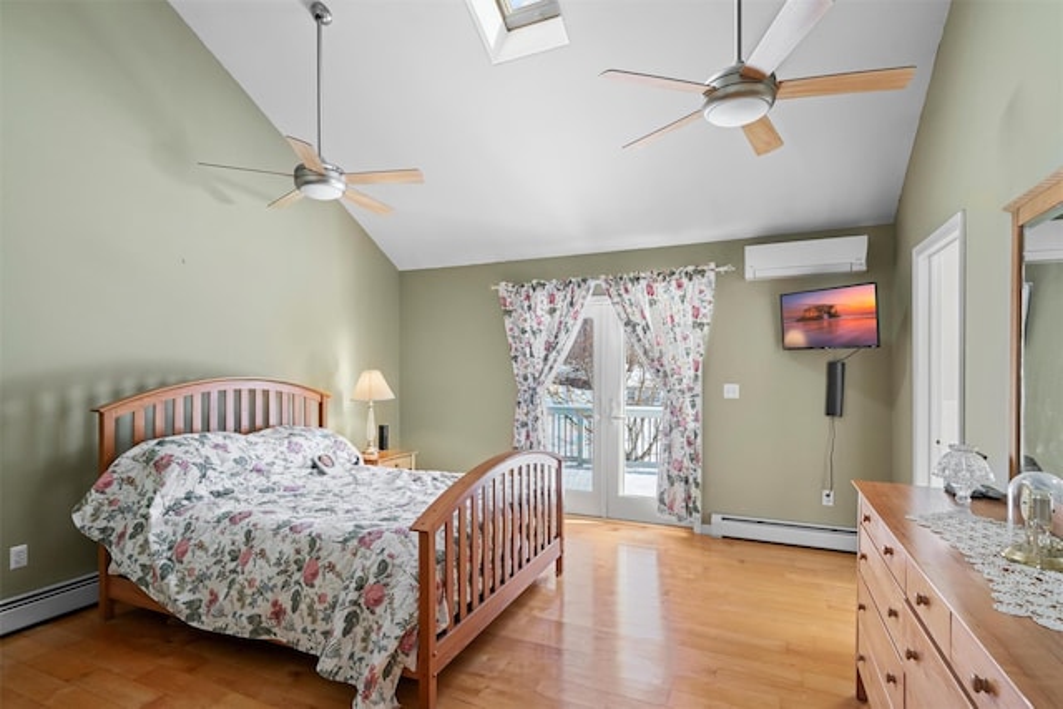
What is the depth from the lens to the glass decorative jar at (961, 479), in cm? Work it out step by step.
Edges: (949, 445), (990, 486)
Physical span parallel to the image plane ~ 19.7 cm
Span in the image = sqrt((990 - 949)**2 + (486 - 445)**2) = 58 px
Focal length ~ 510 px
Distance = focal length * physical span / span in the image = 510 * 19.7 / 58 = 173.2 cm
